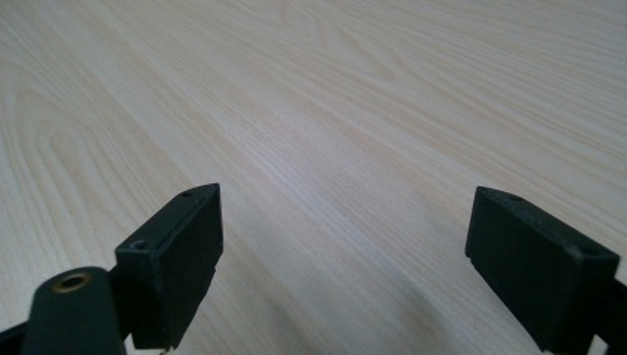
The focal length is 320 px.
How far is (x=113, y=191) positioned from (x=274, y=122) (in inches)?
3.31

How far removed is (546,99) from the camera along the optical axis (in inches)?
7.35

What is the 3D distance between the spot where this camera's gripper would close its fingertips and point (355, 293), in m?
0.038

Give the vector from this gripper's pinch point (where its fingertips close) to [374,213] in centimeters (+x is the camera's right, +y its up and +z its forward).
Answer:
(1.8, -0.9, 2.8)

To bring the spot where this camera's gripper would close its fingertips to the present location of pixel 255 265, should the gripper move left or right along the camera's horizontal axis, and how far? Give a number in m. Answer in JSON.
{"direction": "left", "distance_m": 0.031}

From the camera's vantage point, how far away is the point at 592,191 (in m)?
0.148

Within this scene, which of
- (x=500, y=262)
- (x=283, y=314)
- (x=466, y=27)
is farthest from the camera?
(x=466, y=27)

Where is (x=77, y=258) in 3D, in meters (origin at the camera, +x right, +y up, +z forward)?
(-0.094, -0.032, 0.127)

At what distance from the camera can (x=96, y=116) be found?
0.176m

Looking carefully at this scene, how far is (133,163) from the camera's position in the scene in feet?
0.512

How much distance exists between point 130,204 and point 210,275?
3.06 inches

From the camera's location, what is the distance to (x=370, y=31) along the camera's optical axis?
0.230 metres

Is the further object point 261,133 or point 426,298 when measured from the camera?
point 261,133

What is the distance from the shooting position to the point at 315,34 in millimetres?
227

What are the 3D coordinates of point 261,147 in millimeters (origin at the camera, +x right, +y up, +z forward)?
(-26, 15, 163)

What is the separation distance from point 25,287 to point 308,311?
0.106m

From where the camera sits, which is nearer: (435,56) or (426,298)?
(426,298)

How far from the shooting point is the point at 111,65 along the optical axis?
204mm

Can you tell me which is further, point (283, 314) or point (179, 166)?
point (179, 166)

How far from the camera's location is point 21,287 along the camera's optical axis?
4.72 inches

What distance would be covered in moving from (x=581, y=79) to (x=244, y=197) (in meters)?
0.217

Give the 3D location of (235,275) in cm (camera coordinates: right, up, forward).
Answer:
(-3.0, -3.8, 12.3)

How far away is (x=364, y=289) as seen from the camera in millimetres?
120

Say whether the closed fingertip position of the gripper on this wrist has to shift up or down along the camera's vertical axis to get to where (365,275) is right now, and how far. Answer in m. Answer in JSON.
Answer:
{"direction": "down", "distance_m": 0.031}

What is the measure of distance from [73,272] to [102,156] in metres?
0.116

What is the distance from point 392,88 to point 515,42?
10.8cm

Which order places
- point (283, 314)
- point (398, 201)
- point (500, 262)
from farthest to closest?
point (398, 201), point (283, 314), point (500, 262)
